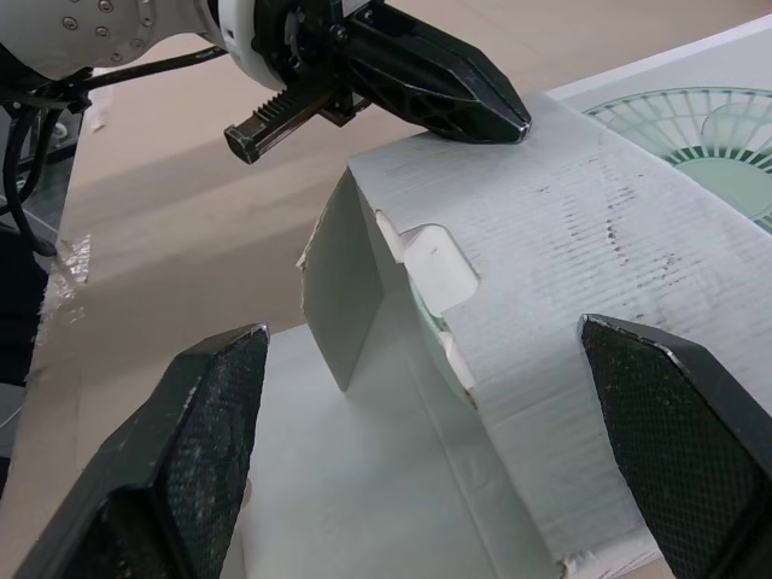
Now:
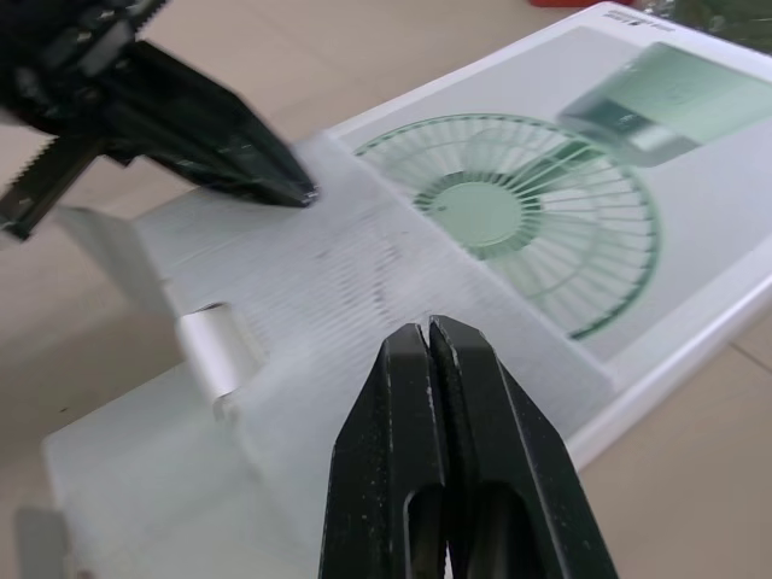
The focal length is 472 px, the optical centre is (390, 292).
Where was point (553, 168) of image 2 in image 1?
out of view
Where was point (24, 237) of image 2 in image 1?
[253, 159]
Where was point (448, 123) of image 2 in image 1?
[683, 95]
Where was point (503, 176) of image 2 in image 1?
[753, 154]
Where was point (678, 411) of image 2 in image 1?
out of view
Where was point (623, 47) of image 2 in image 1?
out of view
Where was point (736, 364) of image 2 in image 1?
out of view
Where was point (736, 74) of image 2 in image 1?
out of view
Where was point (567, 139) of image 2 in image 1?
out of view
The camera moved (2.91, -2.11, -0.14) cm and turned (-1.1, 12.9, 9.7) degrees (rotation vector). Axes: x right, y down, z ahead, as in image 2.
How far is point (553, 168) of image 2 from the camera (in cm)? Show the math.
Match in image 1: out of view, so can't triangulate
Estimated depth: about 16.5 cm
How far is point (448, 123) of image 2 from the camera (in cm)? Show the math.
Match in image 1: (683, 95)
Lens distortion: small
With the camera's turn undone = (683, 95) rotated by (1.1, -12.9, -9.7) degrees = (521, 70)
Shift in x = 521 - 448 = 73 px
Pixels from centre = 521 - 390 = 131 px
Depth = (focal length * move right - pixels from centre * move ahead) / shift = (472 * 2.91 - 131 * (-0.14)) / 73 = (1373.52 - (-18.34)) / 73 = 1391.86 / 73 = 19.1 cm
